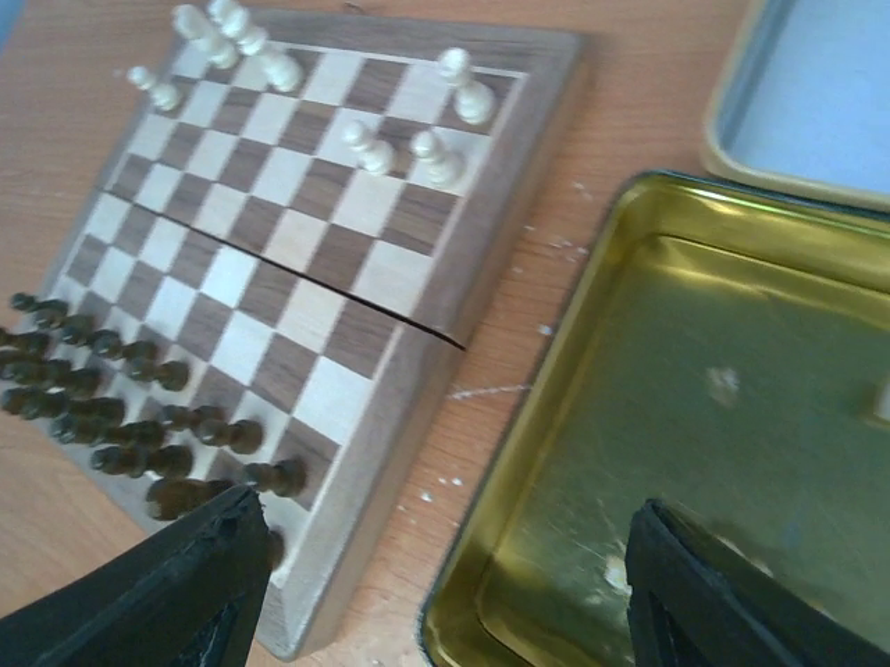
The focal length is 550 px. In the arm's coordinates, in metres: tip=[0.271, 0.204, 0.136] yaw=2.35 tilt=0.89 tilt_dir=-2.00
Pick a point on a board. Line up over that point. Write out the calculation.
Board: at (320, 288)
Going straight down, the gripper lands at: (587, 514)
Offset right in the image ≈ -0.108 m
Offset up in the image ≈ 0.100 m
Image right, in the arm's axes = (cos(yaw), sin(yaw)) = (cos(2.35), sin(2.35)) = (-0.703, 0.711)
Image up, in the arm's axes = (-sin(yaw), cos(yaw)) = (-0.711, -0.703)
Move = offset right × image right + offset up × image up = -0.108 × (-0.703, 0.711) + 0.100 × (-0.711, -0.703) = (0.005, -0.147) m
Target = tip + move = (0.271, 0.204) + (0.005, -0.147) = (0.276, 0.057) m
Distance to move = √(0.005² + (-0.147)²) = 0.147 m
Already lined up (within 0.02 m)? 0.147 ≥ 0.02, so no
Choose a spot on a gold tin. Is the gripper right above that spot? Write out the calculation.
Gold tin: at (715, 367)
Going straight down, the gripper lands at: (587, 514)
Offset right in the image ≈ 0.051 m
Offset up in the image ≈ 0.050 m
Image right, in the arm's axes = (cos(yaw), sin(yaw)) = (cos(2.35), sin(2.35)) = (-0.703, 0.711)
Image up, in the arm's axes = (-sin(yaw), cos(yaw)) = (-0.711, -0.703)
Move = offset right × image right + offset up × image up = 0.051 × (-0.703, 0.711) + 0.050 × (-0.711, -0.703) = (-0.071, 0.001) m
Target = tip + move = (0.271, 0.204) + (-0.071, 0.001) = (0.200, 0.205) m
Distance to move = √((-0.071)² + 0.001²) = 0.071 m
Lined up (within 0.02 m)? 0.071 ≥ 0.02, so no
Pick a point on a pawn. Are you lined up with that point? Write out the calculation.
Pawn: at (376, 153)
Going straight down, the gripper lands at: (587, 514)
Offset right in the image ≈ -0.073 m
Offset up in the image ≈ 0.155 m
Image right, in the arm's axes = (cos(yaw), sin(yaw)) = (cos(2.35), sin(2.35)) = (-0.703, 0.711)
Image up, in the arm's axes = (-sin(yaw), cos(yaw)) = (-0.711, -0.703)
Move = offset right × image right + offset up × image up = -0.073 × (-0.703, 0.711) + 0.155 × (-0.711, -0.703) = (-0.059, -0.161) m
Target = tip + move = (0.271, 0.204) + (-0.059, -0.161) = (0.212, 0.043) m
Distance to move = √((-0.059)² + (-0.161)²) = 0.171 m
Lined up (within 0.02 m)? 0.171 ≥ 0.02, so no
